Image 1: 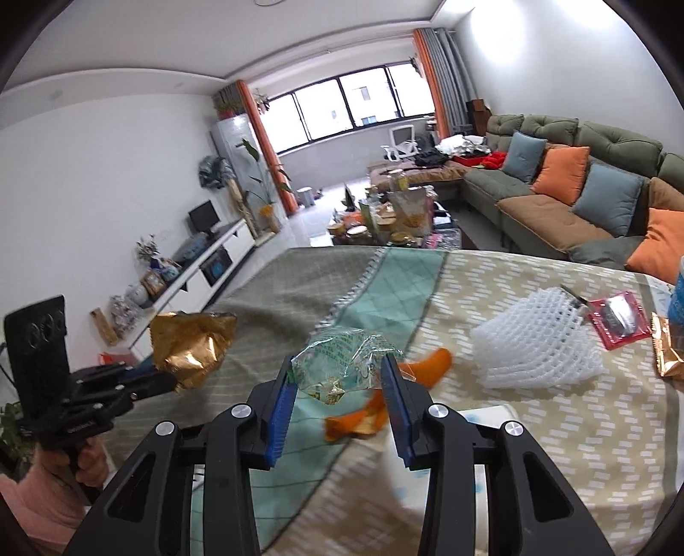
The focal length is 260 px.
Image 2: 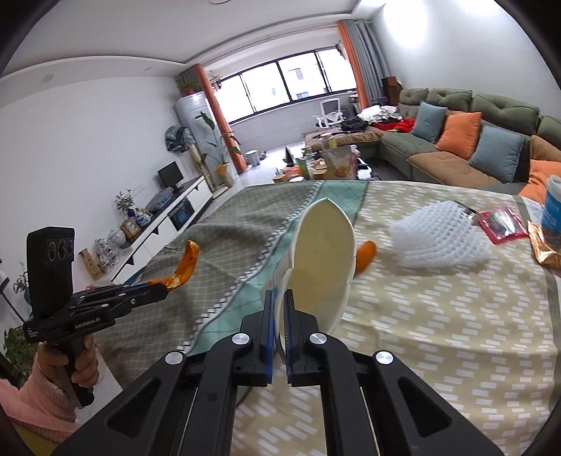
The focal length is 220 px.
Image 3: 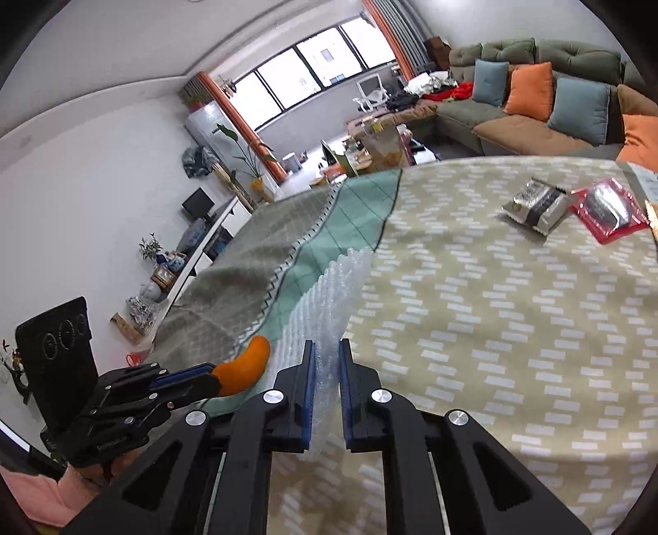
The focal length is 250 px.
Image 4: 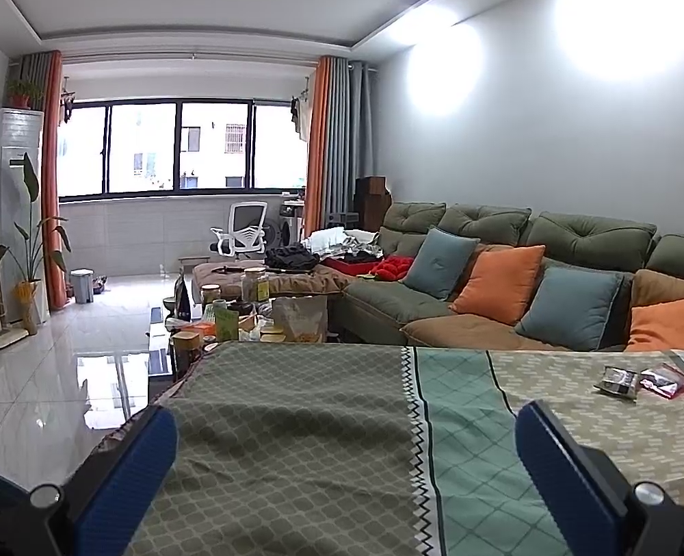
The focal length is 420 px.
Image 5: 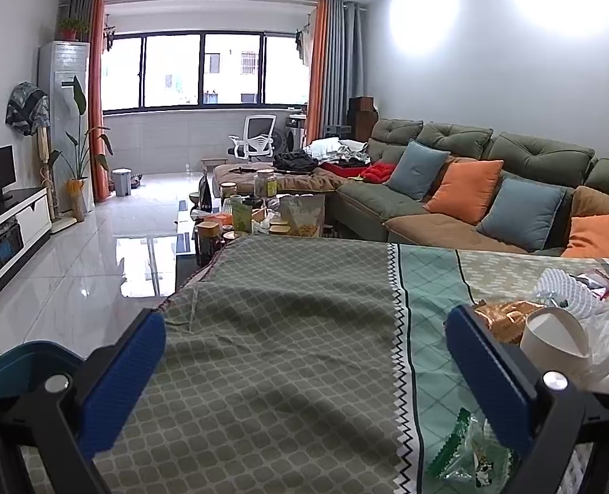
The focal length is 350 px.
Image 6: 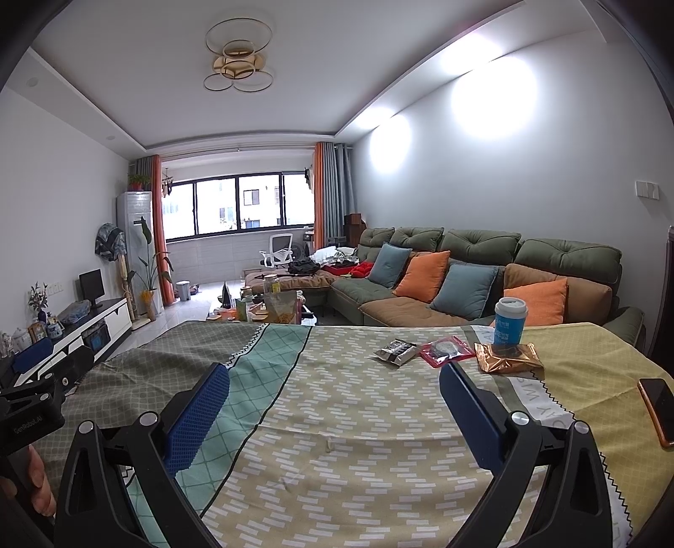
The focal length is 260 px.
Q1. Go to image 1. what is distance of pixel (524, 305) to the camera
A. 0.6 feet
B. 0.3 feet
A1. A

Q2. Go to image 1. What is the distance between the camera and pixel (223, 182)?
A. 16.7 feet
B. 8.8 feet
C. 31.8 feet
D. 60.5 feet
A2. B

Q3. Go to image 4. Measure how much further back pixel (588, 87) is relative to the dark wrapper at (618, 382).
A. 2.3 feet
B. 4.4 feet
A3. B

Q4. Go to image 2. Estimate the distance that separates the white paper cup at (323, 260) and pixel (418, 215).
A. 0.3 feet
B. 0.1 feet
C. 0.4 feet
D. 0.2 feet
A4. C

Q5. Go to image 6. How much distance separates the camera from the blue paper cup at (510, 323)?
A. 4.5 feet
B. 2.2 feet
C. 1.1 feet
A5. C

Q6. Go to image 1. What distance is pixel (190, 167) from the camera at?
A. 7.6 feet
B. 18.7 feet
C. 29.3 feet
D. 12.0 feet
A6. A

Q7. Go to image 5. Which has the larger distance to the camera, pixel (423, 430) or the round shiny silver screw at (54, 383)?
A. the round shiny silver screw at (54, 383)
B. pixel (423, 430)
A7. B

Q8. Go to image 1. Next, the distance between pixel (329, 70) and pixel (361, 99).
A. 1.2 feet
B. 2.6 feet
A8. B

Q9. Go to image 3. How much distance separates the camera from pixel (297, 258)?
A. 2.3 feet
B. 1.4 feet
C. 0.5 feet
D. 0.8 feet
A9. D

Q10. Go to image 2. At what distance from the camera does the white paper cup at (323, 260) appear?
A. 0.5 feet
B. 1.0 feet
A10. A

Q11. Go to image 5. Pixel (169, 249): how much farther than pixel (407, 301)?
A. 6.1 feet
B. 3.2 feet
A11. A

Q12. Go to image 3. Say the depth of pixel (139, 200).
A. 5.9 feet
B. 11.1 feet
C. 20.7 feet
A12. A

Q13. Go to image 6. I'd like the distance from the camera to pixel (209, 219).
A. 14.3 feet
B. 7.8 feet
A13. A

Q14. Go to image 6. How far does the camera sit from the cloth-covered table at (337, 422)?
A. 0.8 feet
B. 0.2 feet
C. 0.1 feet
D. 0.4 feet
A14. A

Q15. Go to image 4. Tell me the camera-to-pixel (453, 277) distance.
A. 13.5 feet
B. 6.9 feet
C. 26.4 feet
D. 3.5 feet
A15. B

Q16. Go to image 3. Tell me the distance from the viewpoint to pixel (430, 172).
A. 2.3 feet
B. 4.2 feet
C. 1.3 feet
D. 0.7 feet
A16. D

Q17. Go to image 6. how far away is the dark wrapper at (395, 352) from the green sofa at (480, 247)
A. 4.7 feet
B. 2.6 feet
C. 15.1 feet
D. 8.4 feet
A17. A

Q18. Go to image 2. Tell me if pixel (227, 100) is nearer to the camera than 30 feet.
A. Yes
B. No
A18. A

